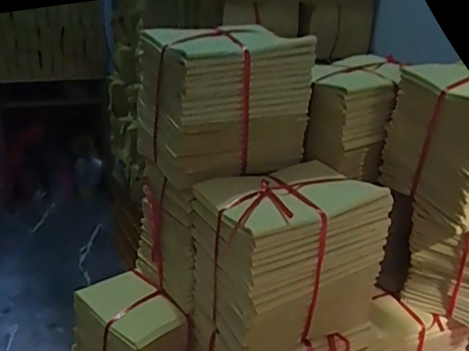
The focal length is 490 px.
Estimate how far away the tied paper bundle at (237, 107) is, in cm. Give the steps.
Edge pixels: (138, 107), (308, 107)
Real size ≈ 19.0 cm
Size in pixels = 308 - 138 = 170 px
Distance = focal length * real size / size in pixels = 490 * 19.0 / 170 = 54.8 cm
